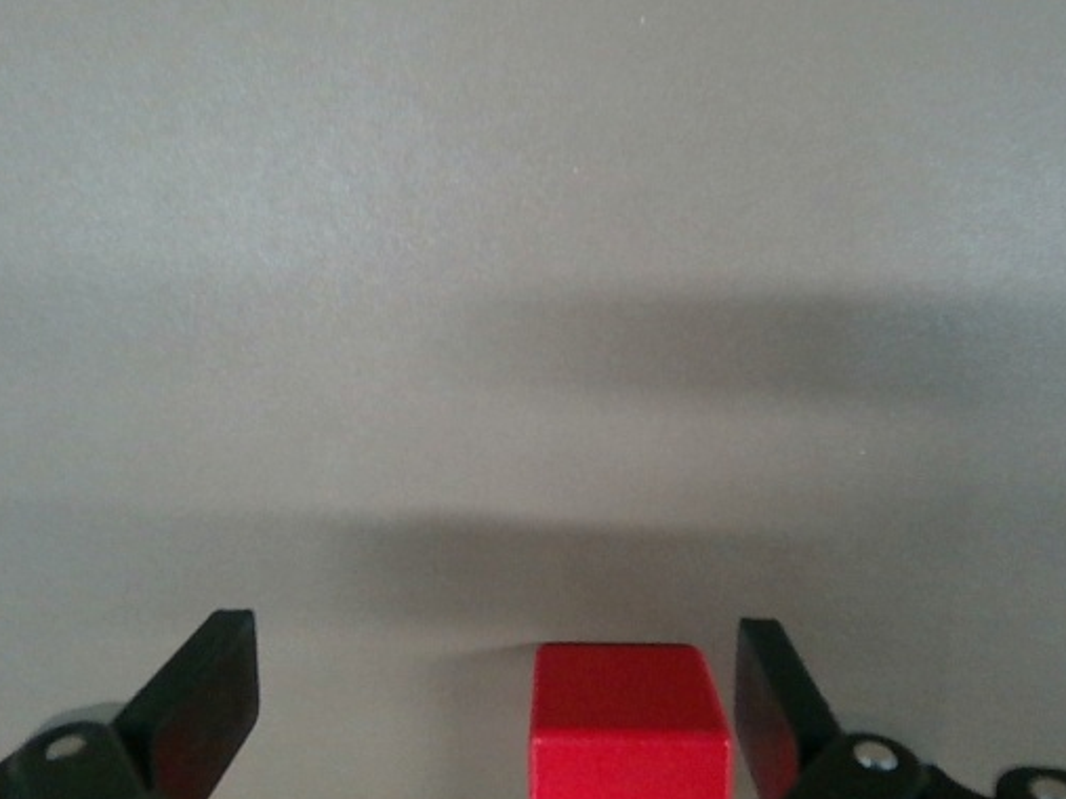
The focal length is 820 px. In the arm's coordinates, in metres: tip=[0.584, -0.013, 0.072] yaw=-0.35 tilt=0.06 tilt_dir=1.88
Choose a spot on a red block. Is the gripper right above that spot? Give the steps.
Red block: at (629, 734)
Going straight down, the gripper lands at: (524, 558)
Gap right in the picture ≈ 0.028 m
Gap up in the picture ≈ -0.031 m
Picture right, in the arm's axes = (cos(yaw), sin(yaw)) = (cos(-0.35), sin(-0.35)) = (0.939, -0.343)
Picture up, in the arm's axes = (-sin(yaw), cos(yaw)) = (0.343, 0.939)
Move = gap right · picture right + gap up · picture up = 0.028 · (0.939, -0.343) + (-0.031) · (0.343, 0.939) = (0.016, -0.039) m
Target = tip + move = (0.584, -0.013) + (0.016, -0.039) = (0.600, -0.052) m
Distance to move = √(0.016² + (-0.039)²) = 0.042 m
Lined up (within 0.02 m)? 0.042 ≥ 0.02, so no
